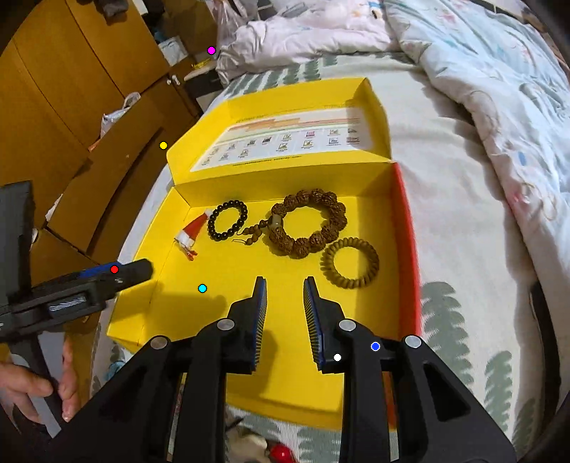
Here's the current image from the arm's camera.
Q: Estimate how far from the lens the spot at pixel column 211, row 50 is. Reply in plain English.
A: 1215mm.
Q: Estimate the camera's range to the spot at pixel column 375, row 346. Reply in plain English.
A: I'd say 64mm.
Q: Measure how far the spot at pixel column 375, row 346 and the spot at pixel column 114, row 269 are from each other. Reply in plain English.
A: About 171mm.
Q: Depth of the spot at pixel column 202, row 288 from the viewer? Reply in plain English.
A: Its depth is about 257mm.
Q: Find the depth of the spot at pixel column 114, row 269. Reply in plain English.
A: Approximately 128mm.
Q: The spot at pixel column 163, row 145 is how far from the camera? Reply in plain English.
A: Roughly 1058mm.
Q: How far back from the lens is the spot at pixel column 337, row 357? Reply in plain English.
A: About 67mm from the camera.
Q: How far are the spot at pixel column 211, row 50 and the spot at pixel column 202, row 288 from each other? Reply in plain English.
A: That's roughly 1789mm.
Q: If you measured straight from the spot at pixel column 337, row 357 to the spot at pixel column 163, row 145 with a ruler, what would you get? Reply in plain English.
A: Just about 1313mm.
